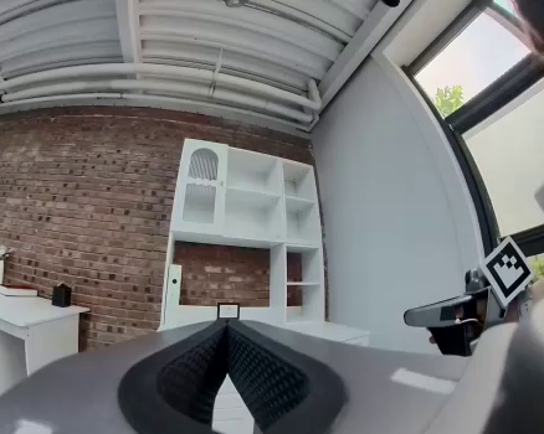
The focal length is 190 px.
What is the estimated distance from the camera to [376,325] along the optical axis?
118.2cm

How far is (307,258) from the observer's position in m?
1.43

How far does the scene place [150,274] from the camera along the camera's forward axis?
1043mm

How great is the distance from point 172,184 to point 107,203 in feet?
1.71

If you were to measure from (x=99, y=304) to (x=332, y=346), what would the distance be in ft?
4.74

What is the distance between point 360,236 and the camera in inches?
58.59

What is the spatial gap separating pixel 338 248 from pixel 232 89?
1729mm

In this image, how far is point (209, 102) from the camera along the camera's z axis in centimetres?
155.1

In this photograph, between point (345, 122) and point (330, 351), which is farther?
point (345, 122)

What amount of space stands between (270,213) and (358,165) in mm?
904

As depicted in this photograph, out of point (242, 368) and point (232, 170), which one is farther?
point (232, 170)

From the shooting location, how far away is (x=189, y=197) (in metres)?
1.05

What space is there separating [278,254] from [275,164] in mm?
703

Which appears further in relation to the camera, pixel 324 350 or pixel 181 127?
pixel 181 127

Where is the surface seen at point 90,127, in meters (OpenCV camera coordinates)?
(-1.588, -0.877, 1.120)

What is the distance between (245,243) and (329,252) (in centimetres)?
89.7

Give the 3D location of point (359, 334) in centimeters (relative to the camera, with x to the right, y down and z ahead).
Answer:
(47.2, 58.5, 84.9)

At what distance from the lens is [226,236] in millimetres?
1052

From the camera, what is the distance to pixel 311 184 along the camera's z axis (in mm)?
1534

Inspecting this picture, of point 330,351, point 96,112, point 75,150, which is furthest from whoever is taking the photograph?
point 96,112

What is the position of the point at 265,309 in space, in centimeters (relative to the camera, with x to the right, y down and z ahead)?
(-3.1, 64.9, 123.2)

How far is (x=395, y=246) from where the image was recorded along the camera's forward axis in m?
1.22

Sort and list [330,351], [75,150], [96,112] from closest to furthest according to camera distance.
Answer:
[330,351] → [75,150] → [96,112]
